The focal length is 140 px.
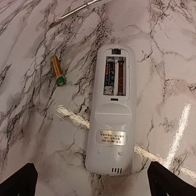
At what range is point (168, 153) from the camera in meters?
0.123

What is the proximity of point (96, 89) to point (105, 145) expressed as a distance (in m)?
0.056

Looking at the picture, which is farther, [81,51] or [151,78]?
[81,51]

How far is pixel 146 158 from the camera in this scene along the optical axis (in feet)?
0.408

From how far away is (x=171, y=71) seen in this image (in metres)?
0.153

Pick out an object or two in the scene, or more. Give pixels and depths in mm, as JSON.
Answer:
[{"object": "smooth white plastic remote control", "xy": [112, 134], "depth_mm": 116}, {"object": "loose battery", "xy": [57, 70], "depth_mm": 159}]

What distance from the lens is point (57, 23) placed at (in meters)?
0.204

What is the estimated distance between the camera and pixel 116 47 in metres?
0.148

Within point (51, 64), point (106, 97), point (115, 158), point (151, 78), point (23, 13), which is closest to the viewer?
point (115, 158)

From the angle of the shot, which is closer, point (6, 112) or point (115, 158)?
point (115, 158)

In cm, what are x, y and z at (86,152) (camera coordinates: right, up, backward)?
(-1.1, -5.2, -12.2)

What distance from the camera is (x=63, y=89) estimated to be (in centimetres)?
16.0

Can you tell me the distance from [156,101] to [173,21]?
151mm

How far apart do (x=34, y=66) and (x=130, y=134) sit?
0.154m

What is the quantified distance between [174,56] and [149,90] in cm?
6.6

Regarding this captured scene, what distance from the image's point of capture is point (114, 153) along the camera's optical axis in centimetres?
11.1

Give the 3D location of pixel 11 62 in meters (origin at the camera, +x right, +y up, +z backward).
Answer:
(-0.140, 0.059, -0.189)

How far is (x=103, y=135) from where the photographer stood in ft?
0.387
